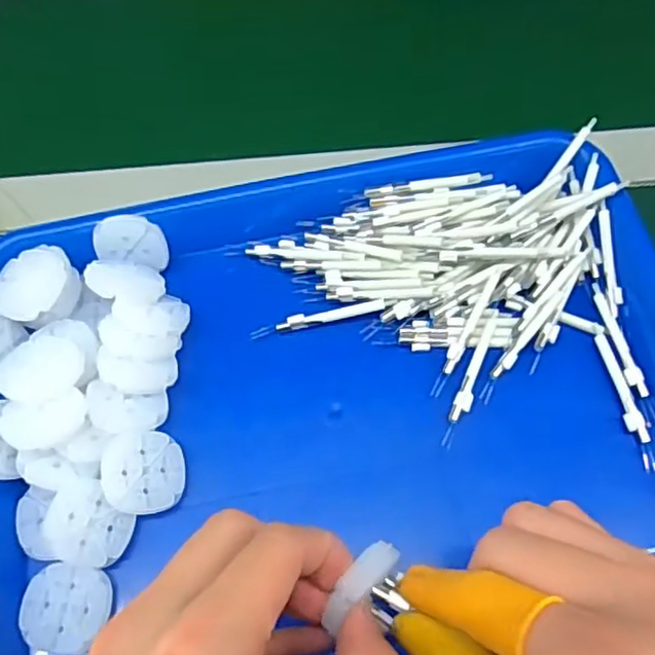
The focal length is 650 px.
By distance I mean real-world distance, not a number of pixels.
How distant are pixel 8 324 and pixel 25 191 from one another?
0.336 feet

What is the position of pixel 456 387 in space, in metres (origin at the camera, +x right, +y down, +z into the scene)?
(0.060, 0.029, 0.306)

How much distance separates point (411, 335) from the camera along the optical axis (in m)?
0.319

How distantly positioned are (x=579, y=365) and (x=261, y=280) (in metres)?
0.163

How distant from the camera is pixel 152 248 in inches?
12.90

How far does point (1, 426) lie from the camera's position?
0.884 feet

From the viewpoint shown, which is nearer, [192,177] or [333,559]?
[333,559]

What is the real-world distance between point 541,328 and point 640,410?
58 millimetres

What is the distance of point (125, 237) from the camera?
1.049 feet

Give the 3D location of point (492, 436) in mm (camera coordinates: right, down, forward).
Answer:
(75, 50, 296)

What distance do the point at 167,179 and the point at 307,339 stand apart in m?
0.171

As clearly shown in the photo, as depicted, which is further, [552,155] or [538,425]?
[552,155]

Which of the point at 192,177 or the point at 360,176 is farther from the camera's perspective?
the point at 192,177

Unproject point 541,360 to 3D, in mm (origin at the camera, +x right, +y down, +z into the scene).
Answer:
(102, 16, 312)

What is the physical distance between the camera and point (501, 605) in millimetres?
175

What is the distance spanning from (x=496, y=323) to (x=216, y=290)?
0.462 ft

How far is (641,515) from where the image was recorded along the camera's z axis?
284 millimetres

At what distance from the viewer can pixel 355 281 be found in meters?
0.326

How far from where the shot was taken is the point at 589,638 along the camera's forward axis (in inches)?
5.91

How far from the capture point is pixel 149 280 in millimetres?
320

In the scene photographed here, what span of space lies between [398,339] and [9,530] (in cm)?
19.4

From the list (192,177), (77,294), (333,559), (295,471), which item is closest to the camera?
(333,559)

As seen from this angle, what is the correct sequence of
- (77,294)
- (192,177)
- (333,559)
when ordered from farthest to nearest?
1. (192,177)
2. (77,294)
3. (333,559)
